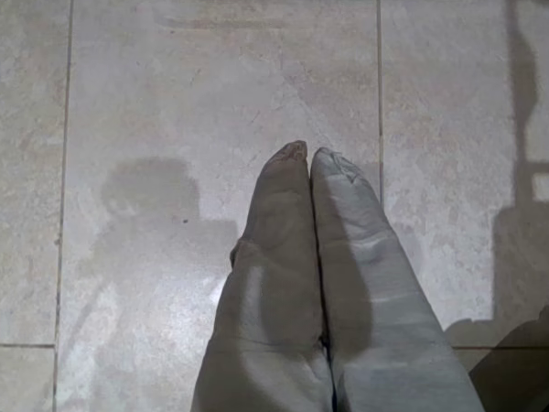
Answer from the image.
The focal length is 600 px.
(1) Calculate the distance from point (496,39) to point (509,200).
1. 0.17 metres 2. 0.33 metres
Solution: 1.
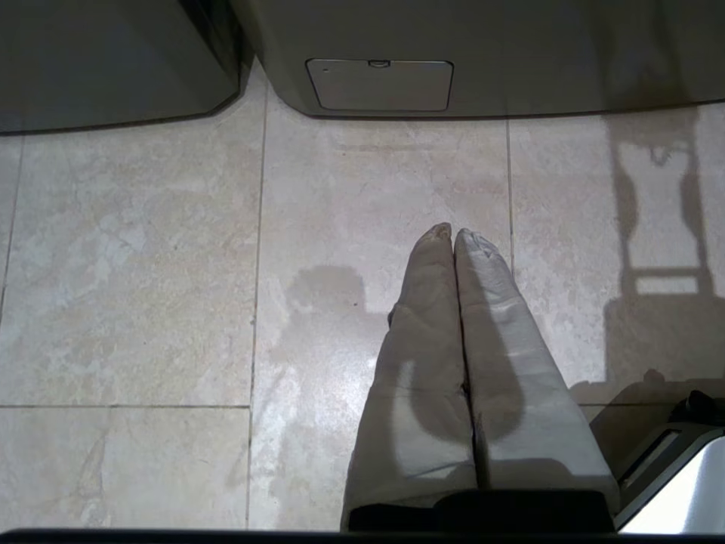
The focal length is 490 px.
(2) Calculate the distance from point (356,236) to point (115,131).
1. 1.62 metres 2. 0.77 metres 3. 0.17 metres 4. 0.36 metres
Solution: 4.
